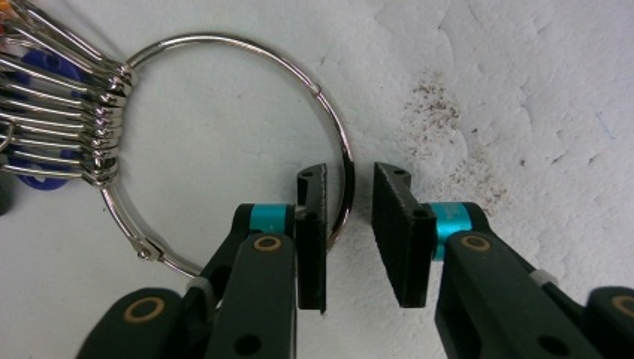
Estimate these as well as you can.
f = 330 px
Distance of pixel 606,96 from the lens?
95 millimetres
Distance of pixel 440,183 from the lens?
105 millimetres
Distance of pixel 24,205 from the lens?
121 millimetres
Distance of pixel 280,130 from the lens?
105 millimetres
